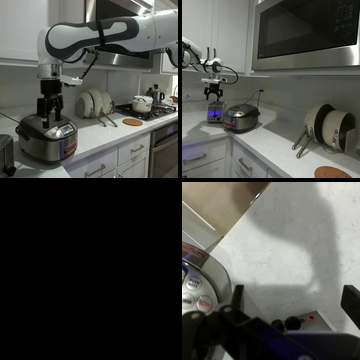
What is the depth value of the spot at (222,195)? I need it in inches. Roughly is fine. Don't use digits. Forty-two inches.
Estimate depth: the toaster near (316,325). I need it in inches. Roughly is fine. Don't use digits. Fifteen inches.
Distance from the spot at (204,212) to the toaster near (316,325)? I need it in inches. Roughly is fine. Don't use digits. Thirty-nine inches.
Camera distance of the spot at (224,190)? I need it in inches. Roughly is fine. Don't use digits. Forty-two inches.
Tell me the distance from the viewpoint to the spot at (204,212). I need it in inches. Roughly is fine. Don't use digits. Forty-three inches.
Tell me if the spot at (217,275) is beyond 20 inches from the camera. No.
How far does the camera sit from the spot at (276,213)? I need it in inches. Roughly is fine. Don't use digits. Fifteen inches.
